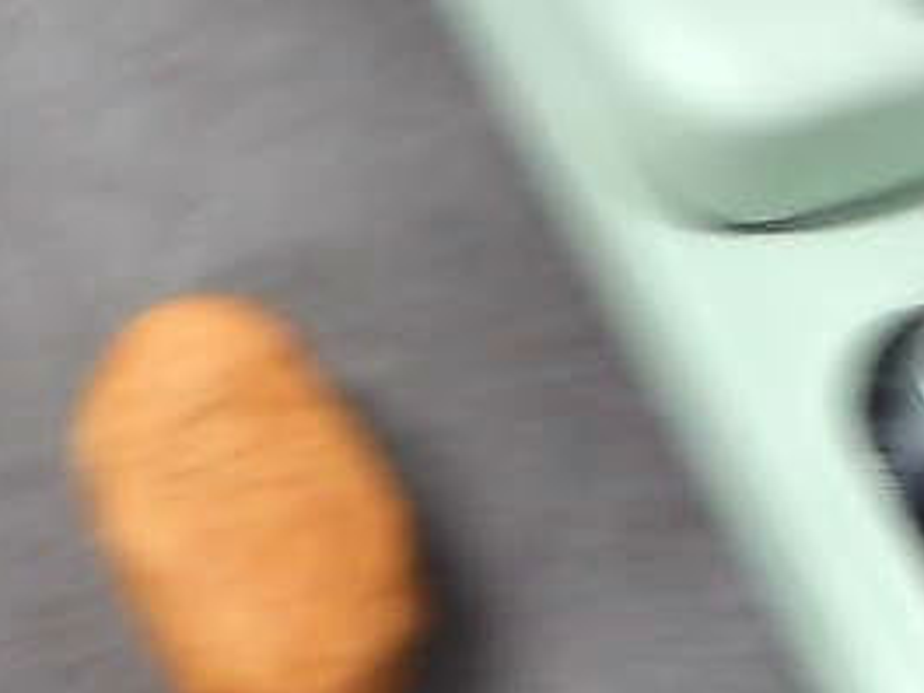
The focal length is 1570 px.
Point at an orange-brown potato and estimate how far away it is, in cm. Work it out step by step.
Location: (246, 509)
Edge pixels: (126, 597), (386, 467)
Span in pixels = √((386 - 126)² + (597 - 467)²) = 291 px
Actual span ≈ 5.0 cm
Depth = focal length × actual span / span in pixels = 1570 × 5.0 / 291 = 27.0 cm
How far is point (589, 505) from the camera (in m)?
0.326
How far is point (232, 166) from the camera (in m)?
0.354
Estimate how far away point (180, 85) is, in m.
0.362
